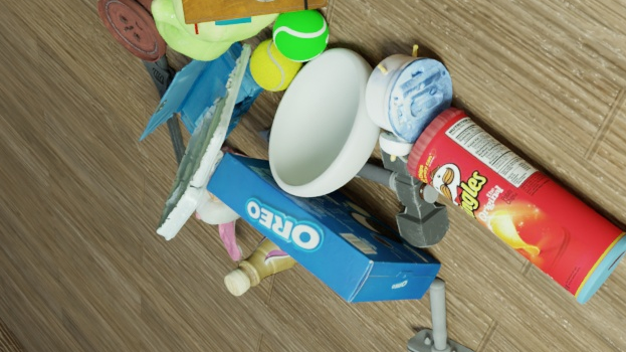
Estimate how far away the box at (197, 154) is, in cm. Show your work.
Edges: (244, 45), (168, 241)
Physical span: about 25.6 cm
Span in the image = sqrt((244 - 168)^2 + (241 - 45)^2) = 210 px
Focal length: about 920 px
Distance = focal length * physical span / span in the image = 920 * 25.6 / 210 = 112.2 cm
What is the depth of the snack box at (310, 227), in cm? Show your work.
Edges: (219, 162), (420, 298)
Physical span: about 29.3 cm
Span in the image = sqrt((420 - 219)^2 + (298 - 162)^2) = 243 px
Distance = focal length * physical span / span in the image = 920 * 29.3 / 243 = 110.9 cm
